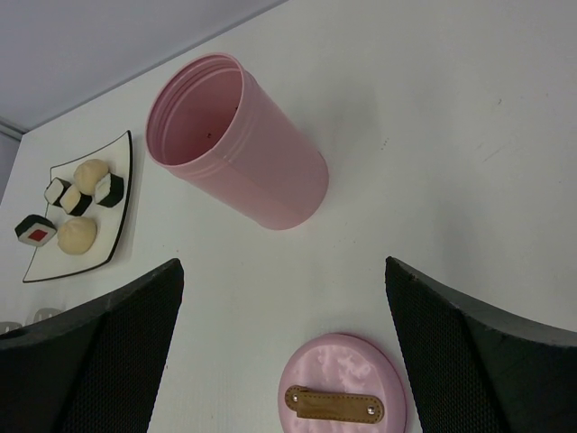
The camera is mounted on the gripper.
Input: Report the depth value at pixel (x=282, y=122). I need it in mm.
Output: Maybe 297 millimetres.
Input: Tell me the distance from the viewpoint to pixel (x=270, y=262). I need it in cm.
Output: Pixel (x=270, y=262) sits about 37.7 centimetres away.
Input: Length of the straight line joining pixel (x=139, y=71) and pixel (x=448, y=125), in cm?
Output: Roughly 58.9 centimetres.
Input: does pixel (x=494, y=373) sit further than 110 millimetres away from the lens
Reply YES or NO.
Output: NO
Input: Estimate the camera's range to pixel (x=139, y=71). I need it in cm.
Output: 67.5 centimetres, roughly.
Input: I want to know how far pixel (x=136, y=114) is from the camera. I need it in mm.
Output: 606 millimetres.
